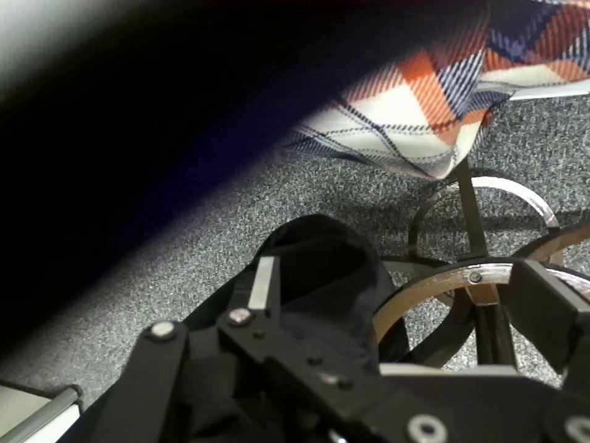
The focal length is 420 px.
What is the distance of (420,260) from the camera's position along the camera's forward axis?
81.5 cm

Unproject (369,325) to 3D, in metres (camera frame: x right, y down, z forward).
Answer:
(0.062, 0.085, 0.343)

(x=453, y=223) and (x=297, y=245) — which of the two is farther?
(x=453, y=223)

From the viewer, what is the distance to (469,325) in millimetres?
507

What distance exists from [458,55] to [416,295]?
0.811ft

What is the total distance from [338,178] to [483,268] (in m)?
0.632

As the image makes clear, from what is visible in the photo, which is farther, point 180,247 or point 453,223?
point 180,247

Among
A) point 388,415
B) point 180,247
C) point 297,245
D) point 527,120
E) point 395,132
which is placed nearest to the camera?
point 388,415

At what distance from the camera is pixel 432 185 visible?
0.878 meters

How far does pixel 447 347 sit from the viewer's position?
49.2cm

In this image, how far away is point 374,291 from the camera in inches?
15.40

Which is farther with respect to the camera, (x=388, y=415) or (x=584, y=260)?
(x=584, y=260)

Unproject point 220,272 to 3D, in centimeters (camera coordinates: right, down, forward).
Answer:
(-19.8, 13.7, 113.3)

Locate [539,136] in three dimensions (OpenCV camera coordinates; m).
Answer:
(0.469, -0.163, 0.788)

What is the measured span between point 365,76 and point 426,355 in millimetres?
396

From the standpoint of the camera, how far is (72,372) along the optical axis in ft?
4.768

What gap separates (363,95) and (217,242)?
965mm

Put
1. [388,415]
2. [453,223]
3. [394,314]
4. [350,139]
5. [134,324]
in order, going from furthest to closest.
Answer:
[134,324] → [453,223] → [394,314] → [350,139] → [388,415]

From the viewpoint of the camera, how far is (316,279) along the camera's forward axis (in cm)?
43.8

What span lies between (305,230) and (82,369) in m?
1.231

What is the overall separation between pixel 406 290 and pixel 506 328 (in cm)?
20.6

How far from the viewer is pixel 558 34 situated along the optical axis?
0.457ft

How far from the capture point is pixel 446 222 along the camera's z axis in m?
0.883
